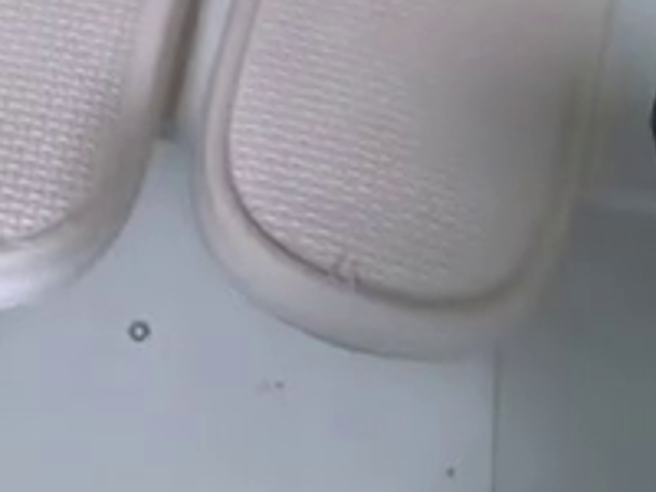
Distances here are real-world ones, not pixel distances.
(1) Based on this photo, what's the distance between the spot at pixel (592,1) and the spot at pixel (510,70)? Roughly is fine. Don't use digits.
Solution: two centimetres
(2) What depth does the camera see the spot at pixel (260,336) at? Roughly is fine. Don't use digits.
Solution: thirty-nine centimetres
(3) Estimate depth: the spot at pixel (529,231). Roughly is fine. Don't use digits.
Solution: seventeen centimetres
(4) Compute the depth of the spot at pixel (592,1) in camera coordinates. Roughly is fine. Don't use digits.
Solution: nineteen centimetres
